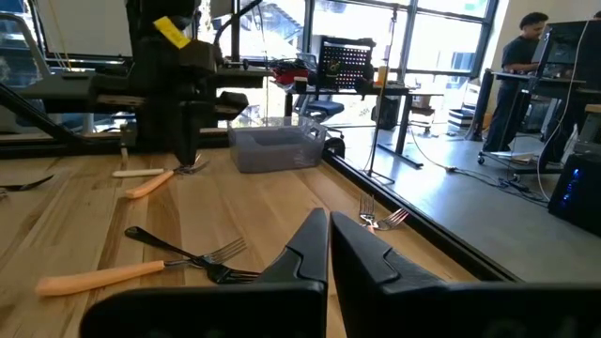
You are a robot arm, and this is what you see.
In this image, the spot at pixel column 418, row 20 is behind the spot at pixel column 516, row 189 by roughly 4.3 ft.
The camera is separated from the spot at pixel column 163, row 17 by 1.1 ft.
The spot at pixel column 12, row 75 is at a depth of 8.6 ft.
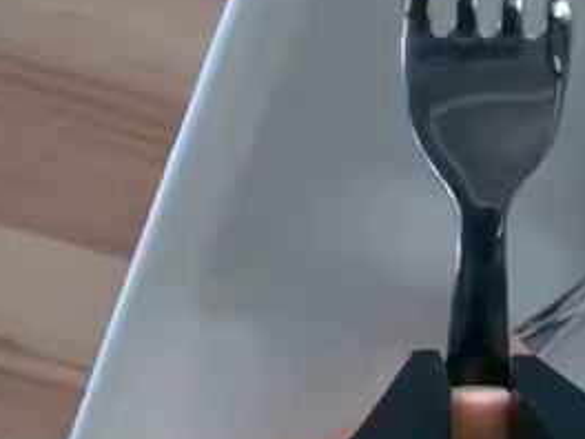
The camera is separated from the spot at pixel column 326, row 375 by 0.5 ft.
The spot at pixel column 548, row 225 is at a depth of 0.5 ft.
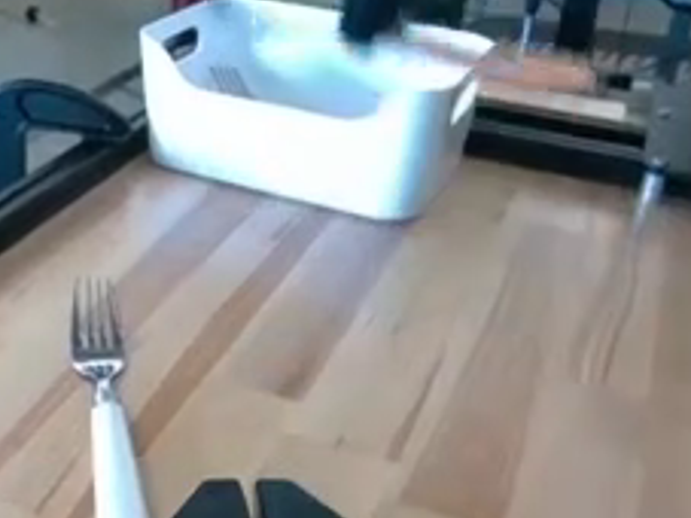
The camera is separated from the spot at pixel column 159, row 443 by 1.3 ft.
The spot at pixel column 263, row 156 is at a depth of 2.0 ft.
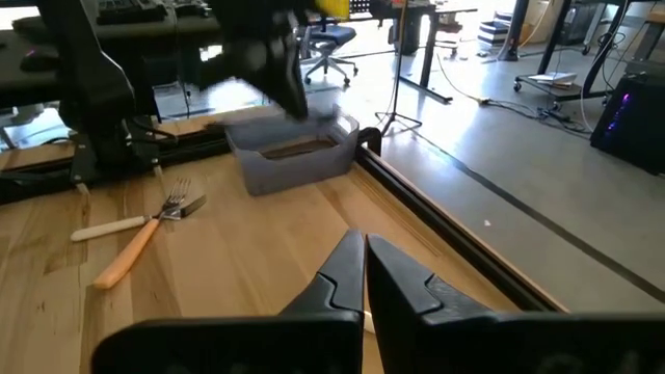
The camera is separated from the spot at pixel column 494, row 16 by 14.9 ft.
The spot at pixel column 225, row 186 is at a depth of 1.7 ft.
